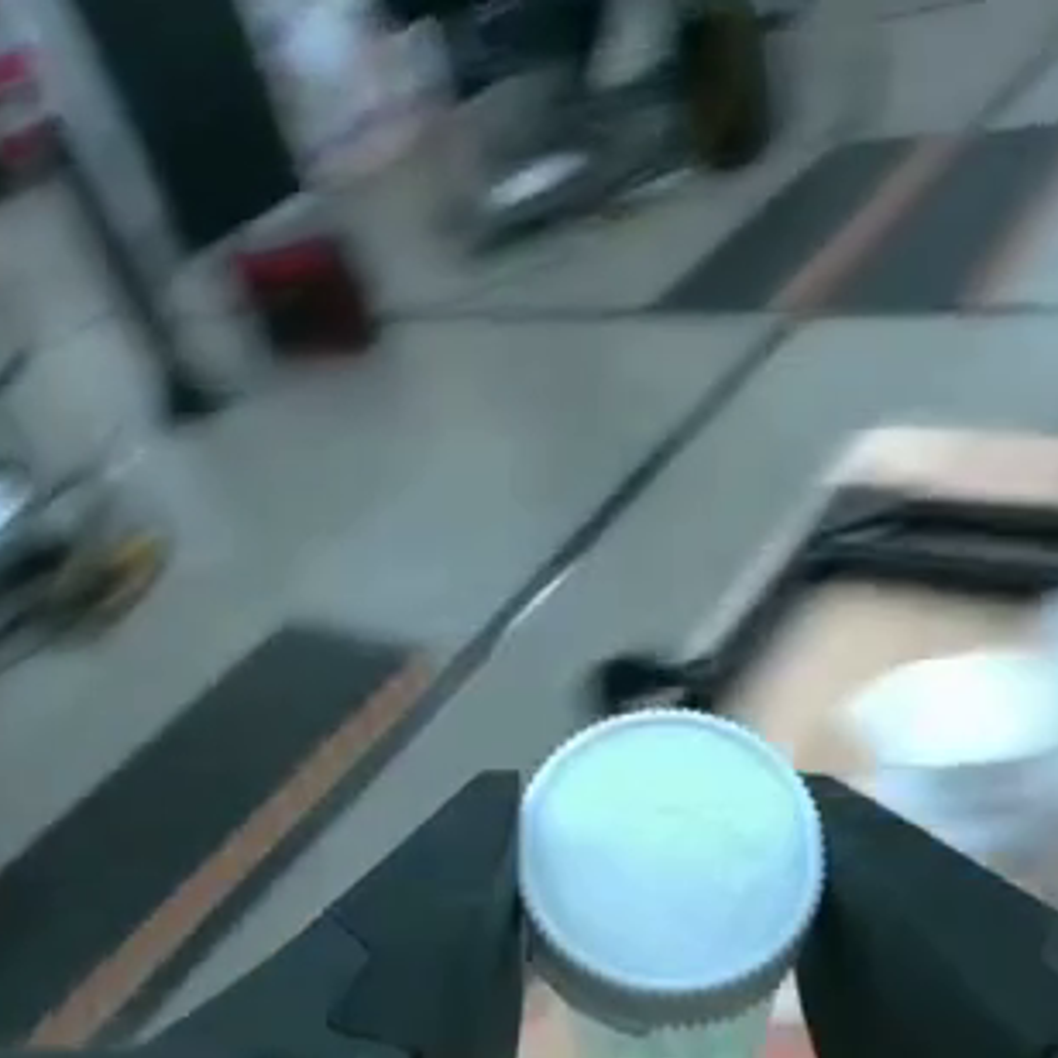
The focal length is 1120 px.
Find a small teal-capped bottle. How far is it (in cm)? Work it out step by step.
Pixel: (671, 901)
Edges: (527, 927), (805, 927)
Span in pixels = 805 - 527 = 278 px
Real span ~ 2.2 cm
Distance from the camera = focal length * real span / span in pixels = 1120 * 2.2 / 278 = 8.9 cm
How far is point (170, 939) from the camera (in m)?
1.73
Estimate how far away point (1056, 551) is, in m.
0.61
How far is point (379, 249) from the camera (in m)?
4.35
